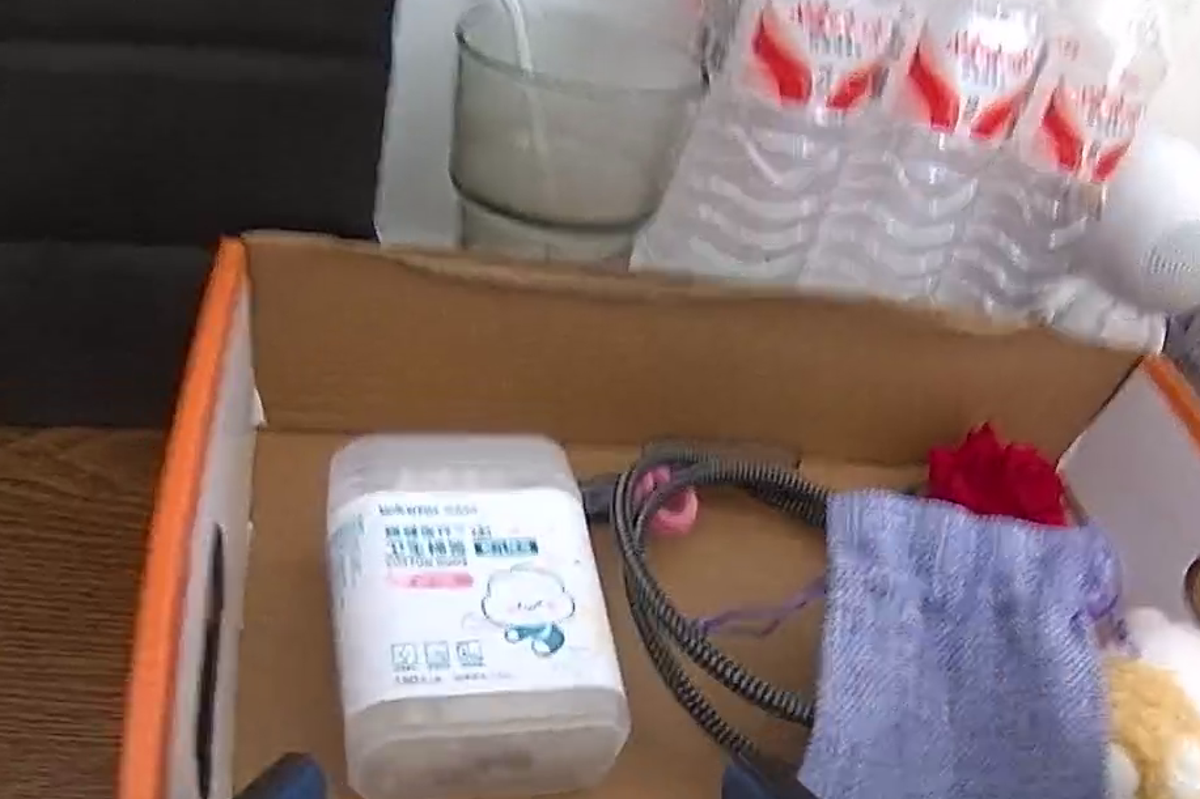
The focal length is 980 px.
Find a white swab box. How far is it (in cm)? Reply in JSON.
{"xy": [467, 619], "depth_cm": 21.8}
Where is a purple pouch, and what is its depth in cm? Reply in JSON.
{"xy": [952, 651], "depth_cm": 24.2}
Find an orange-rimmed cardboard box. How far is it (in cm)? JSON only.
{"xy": [199, 390], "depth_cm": 21.0}
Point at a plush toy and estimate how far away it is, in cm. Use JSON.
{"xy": [1174, 704], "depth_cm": 21.5}
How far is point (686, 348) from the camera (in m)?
0.295
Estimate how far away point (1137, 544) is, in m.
0.319
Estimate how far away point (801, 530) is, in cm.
31.4
